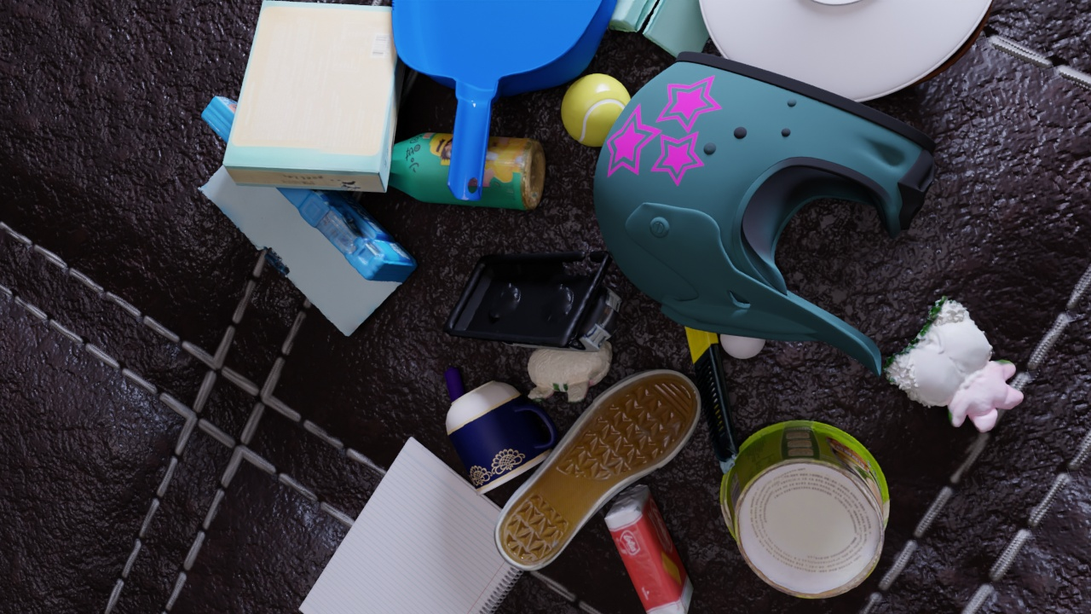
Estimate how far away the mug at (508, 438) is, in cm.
75.2
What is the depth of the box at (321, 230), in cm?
79.7
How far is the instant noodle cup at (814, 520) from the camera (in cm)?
68.0
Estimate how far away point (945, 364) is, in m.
0.65
